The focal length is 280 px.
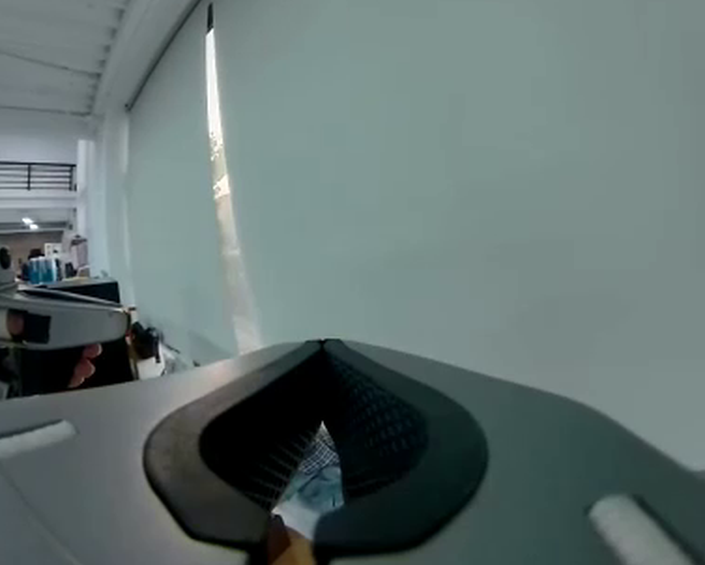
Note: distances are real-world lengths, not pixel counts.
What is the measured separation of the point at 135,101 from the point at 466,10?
2.648 metres

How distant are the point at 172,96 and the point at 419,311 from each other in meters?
1.740

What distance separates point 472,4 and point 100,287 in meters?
1.514

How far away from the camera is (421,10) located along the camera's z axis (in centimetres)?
45.2

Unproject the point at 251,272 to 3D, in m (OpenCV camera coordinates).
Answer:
(-0.385, -0.029, 1.053)

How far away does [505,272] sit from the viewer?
532 millimetres

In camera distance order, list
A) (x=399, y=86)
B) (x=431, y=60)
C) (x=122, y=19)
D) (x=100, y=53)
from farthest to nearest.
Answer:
(x=100, y=53)
(x=122, y=19)
(x=399, y=86)
(x=431, y=60)

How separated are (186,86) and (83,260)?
606.4cm

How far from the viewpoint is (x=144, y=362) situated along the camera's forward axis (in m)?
1.768

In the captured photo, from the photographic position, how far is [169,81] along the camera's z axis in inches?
48.34

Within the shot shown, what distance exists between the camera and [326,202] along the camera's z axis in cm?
76.2

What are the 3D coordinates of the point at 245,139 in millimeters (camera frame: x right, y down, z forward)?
(-398, -520, 905)

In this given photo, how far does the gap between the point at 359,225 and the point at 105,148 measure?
8.987 ft

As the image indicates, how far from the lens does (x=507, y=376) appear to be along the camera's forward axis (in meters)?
0.570

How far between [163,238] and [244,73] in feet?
3.826

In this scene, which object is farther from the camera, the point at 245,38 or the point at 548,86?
the point at 245,38

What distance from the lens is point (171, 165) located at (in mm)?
1325

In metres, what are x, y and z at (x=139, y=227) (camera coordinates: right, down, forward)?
(-1.668, -0.348, 1.836)

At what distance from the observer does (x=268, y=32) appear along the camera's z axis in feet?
2.354

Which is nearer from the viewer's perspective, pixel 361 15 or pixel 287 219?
pixel 361 15

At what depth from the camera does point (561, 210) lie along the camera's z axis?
0.440 meters

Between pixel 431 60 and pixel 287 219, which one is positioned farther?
pixel 287 219

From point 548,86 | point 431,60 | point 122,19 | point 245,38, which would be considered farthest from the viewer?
point 122,19
